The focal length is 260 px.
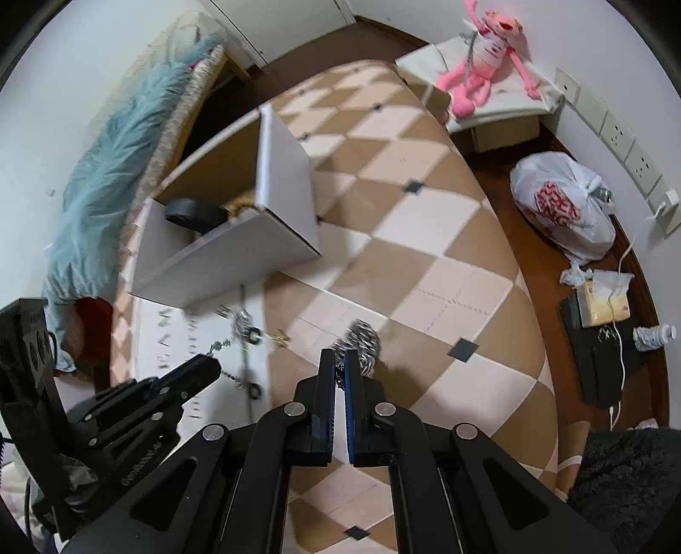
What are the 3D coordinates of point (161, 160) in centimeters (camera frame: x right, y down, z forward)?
(-53.7, -39.6, 59.3)

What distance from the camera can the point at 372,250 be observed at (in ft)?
0.591

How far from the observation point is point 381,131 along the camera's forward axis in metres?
0.209

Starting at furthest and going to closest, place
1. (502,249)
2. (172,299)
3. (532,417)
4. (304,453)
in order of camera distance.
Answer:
(172,299)
(502,249)
(532,417)
(304,453)

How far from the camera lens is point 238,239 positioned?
0.157 meters

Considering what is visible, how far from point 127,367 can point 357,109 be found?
0.461m

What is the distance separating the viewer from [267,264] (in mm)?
195

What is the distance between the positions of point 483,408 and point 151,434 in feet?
0.582

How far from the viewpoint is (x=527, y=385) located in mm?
115

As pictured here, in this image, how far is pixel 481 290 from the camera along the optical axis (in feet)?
0.465

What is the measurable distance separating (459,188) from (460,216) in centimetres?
2.4

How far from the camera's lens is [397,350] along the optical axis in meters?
0.154

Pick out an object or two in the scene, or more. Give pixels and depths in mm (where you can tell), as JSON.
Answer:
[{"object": "thick silver chain", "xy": [361, 340]}, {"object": "dark wooden floor", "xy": [489, 180], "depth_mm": 586}, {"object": "teal blanket", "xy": [123, 145]}]

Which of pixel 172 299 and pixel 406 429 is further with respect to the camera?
pixel 172 299

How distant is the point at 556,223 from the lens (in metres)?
0.381

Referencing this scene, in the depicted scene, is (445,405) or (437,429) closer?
(437,429)

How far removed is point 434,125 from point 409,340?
0.187 m

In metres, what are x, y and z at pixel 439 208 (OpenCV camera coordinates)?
(0.070, -0.057, 0.167)
